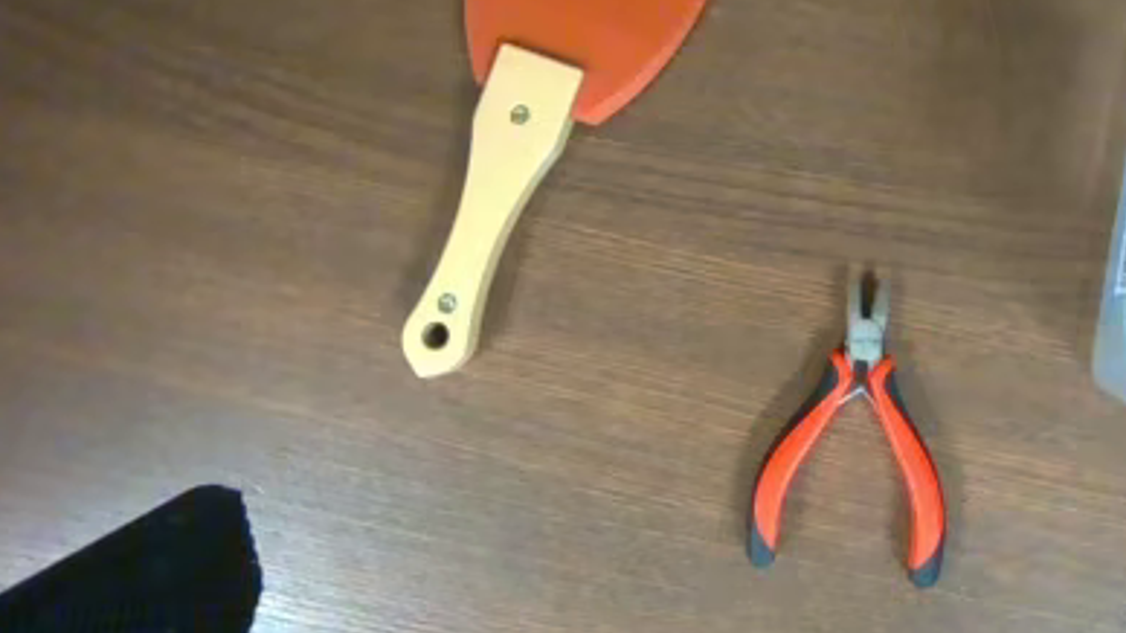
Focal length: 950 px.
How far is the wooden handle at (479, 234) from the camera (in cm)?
35.6
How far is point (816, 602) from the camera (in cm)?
34.7
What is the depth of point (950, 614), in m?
0.342
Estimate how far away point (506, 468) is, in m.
0.361
